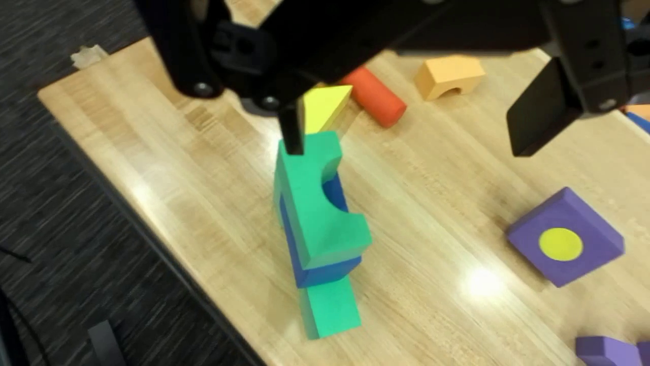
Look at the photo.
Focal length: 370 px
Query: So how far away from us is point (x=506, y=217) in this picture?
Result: 0.33 m
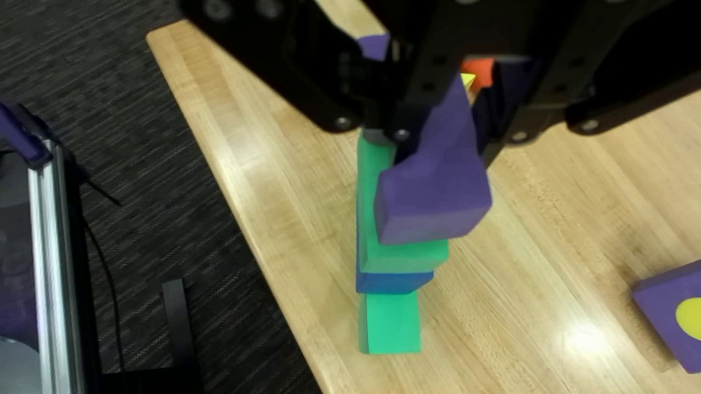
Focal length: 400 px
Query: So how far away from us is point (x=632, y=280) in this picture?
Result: 0.32 m
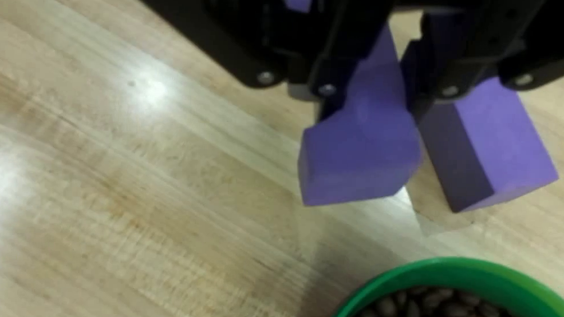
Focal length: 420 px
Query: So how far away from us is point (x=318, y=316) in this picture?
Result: 0.22 m
